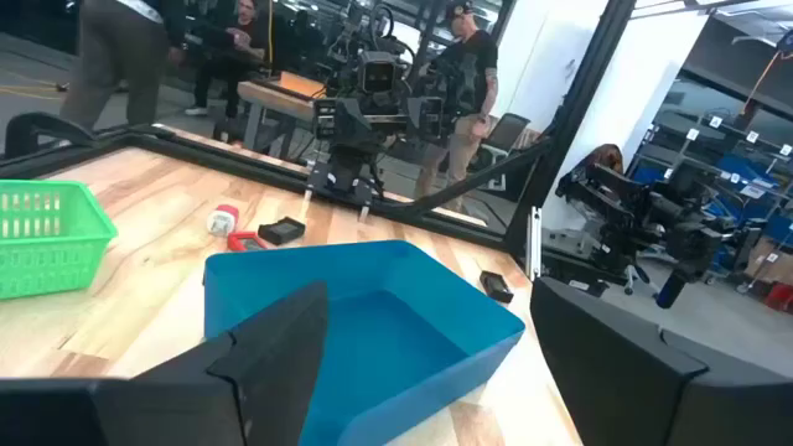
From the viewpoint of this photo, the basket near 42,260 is 30.4 cm away.
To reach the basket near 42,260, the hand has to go left.
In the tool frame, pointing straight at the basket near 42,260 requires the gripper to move down.
